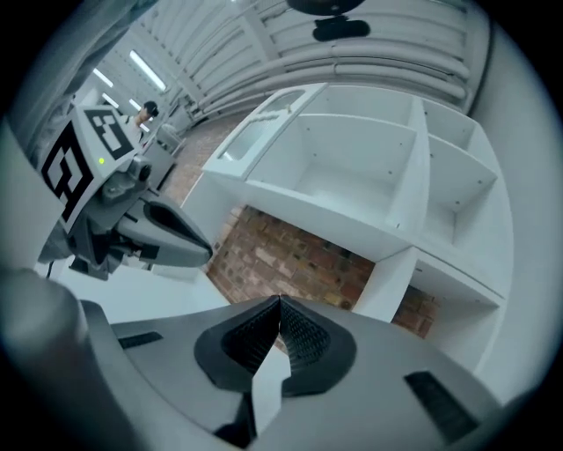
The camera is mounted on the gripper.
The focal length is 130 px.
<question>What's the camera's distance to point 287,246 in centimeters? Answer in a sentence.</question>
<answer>Point 287,246 lies at roughly 58 cm from the camera.</answer>
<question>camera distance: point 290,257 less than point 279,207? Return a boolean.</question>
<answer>False</answer>
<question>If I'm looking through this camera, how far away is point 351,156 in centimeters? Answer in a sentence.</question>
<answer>Point 351,156 lies at roughly 43 cm from the camera.</answer>
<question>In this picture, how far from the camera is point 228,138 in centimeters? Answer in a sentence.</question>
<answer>The distance from the camera to point 228,138 is 49 cm.</answer>
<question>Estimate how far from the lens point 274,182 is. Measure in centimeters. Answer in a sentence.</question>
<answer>In camera coordinates, point 274,182 has a depth of 45 cm.</answer>
